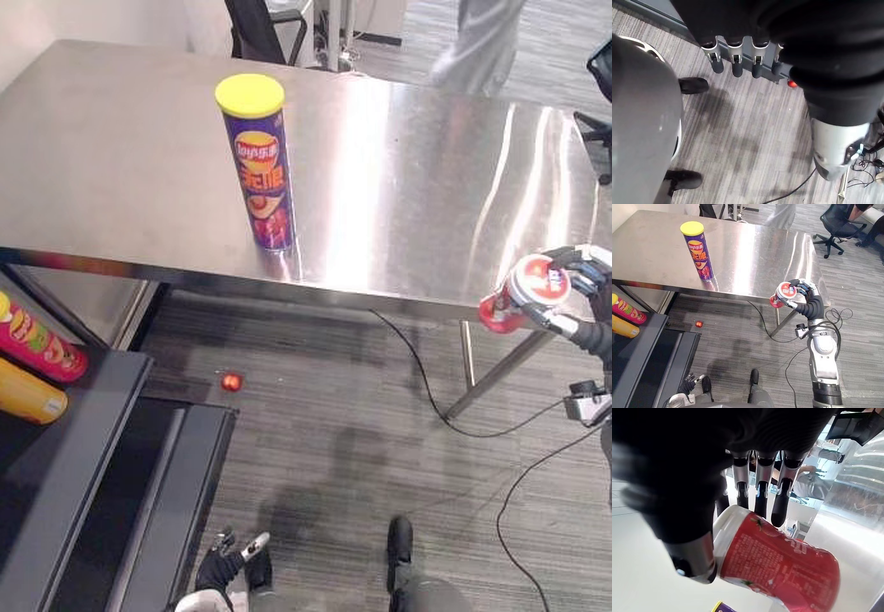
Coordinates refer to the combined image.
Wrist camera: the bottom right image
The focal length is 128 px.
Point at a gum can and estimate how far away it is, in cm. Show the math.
Location: (782, 565)
Endpoints: (759, 593), (788, 534)
Size in pixels = sqrt((788 - 759)**2 + (593 - 534)**2) = 66 px
Physical size ~ 5.1 cm
Depth = focal length * physical size / size in pixels = 128 * 5.1 / 66 = 9.9 cm
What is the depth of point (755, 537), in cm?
9.5
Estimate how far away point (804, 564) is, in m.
0.092
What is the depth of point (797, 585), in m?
0.089
